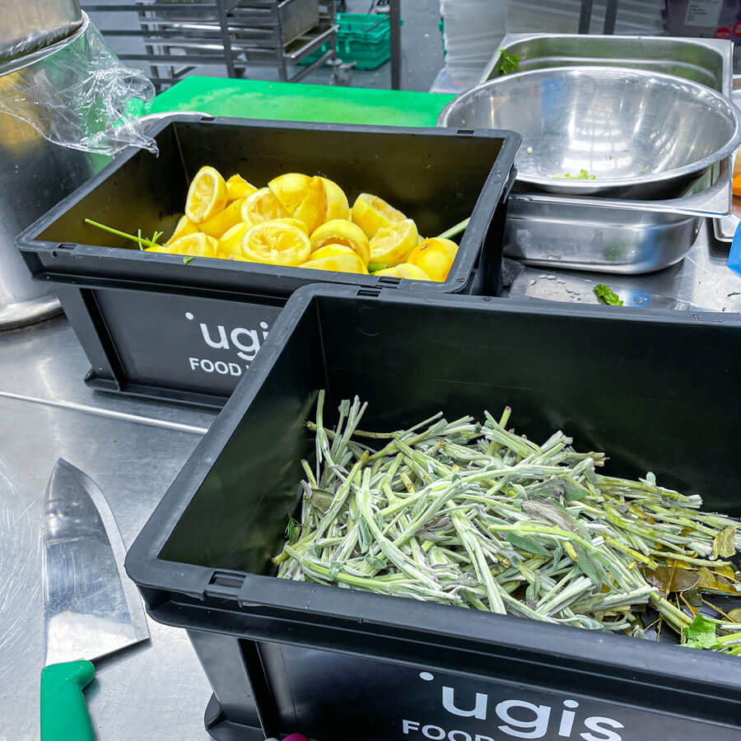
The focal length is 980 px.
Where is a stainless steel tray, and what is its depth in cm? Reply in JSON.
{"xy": [617, 219], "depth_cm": 109.1}
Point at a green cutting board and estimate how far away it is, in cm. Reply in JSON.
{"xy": [302, 103], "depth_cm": 154.1}
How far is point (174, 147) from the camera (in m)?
1.204
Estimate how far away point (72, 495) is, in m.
0.965
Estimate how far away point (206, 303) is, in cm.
96.4
